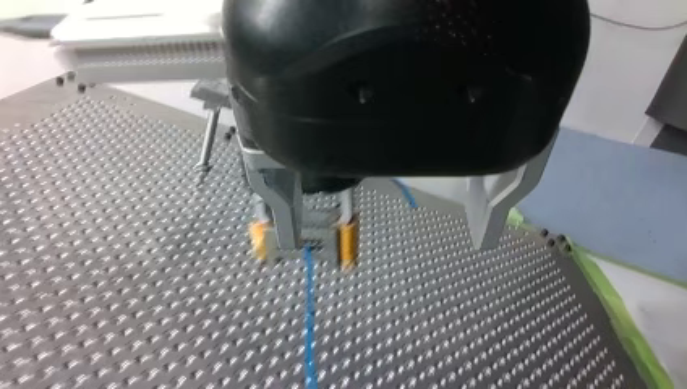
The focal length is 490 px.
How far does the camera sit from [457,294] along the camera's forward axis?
0.568 m

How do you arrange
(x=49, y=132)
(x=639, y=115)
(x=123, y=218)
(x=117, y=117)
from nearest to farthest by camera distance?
(x=123, y=218) → (x=49, y=132) → (x=117, y=117) → (x=639, y=115)

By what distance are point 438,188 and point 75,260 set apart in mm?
573

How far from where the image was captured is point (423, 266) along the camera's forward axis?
0.595m

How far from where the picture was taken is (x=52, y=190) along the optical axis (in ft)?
1.594

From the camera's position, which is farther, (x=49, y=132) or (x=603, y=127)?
(x=603, y=127)

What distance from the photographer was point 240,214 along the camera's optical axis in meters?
0.561

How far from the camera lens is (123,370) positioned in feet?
1.124

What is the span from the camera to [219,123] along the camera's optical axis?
2.487ft

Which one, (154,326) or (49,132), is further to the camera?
(49,132)

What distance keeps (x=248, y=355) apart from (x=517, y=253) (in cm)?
46.4

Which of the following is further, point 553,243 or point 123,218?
point 553,243

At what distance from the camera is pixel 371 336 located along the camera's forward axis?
456mm

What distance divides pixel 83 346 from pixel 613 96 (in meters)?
1.369

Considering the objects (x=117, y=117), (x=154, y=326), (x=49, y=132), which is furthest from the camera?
(x=117, y=117)

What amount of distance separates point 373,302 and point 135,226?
0.247 meters

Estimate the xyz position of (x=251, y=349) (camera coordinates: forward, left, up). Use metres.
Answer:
(0.394, 0.076, -0.115)

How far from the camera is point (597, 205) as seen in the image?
1.011m

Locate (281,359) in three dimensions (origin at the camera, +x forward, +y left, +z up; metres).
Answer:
(0.397, 0.053, -0.123)

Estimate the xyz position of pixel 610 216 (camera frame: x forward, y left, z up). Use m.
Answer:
(0.989, -0.524, -0.022)

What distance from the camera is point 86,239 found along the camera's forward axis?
442 millimetres

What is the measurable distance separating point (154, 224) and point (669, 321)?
2.282ft

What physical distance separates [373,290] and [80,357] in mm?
278
